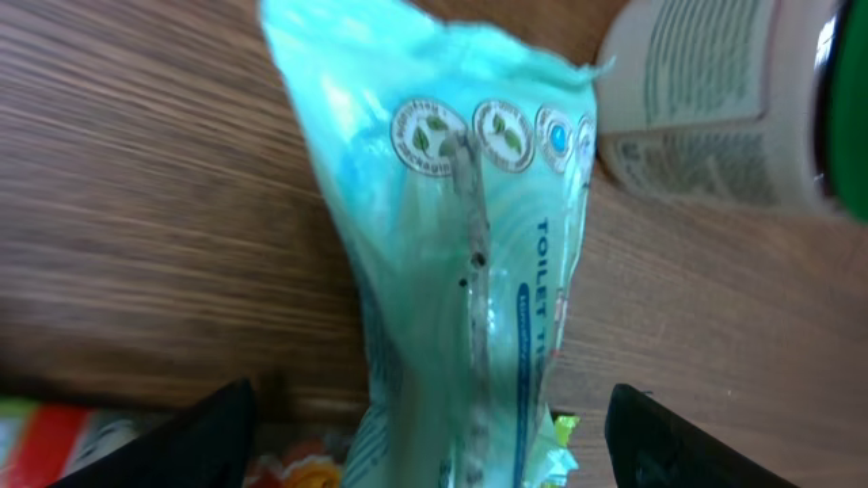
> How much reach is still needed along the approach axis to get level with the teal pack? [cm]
approx. 1.4 centimeters
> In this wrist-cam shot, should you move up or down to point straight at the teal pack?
up
